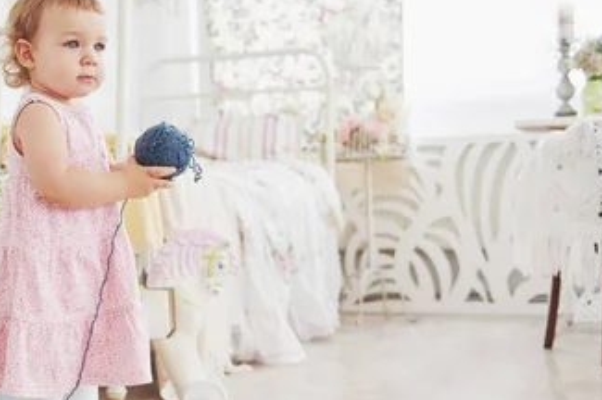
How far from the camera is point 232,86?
4.40 metres

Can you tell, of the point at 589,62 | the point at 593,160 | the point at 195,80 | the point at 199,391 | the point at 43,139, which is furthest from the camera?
the point at 195,80

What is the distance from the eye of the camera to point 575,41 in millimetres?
3834

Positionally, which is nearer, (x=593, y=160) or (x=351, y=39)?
(x=593, y=160)

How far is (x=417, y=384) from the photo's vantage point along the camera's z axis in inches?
98.6

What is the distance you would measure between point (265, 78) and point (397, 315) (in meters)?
1.15

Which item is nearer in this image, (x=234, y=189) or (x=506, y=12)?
(x=234, y=189)

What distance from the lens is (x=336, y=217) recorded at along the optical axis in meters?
3.70

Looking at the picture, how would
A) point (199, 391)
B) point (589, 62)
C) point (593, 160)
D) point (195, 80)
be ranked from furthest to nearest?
1. point (195, 80)
2. point (589, 62)
3. point (593, 160)
4. point (199, 391)

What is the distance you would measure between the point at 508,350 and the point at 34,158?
79.7 inches

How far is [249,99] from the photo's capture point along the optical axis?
4306 millimetres

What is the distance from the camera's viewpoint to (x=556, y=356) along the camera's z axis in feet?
9.76

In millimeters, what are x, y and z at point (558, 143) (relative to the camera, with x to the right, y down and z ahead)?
(702, -156, 2833)

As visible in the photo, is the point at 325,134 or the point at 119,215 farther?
the point at 325,134

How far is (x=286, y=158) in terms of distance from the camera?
12.5 ft

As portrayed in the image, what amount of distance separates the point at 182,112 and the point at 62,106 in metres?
3.07

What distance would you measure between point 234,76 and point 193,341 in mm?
2374

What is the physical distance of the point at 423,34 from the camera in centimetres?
429

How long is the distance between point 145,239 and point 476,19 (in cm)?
246

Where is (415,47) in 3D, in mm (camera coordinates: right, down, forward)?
(482, -646, 4299)

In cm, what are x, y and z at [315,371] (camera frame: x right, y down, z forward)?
(4, 47, 276)

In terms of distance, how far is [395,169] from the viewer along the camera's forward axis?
4.03m

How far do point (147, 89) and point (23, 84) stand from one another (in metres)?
2.94
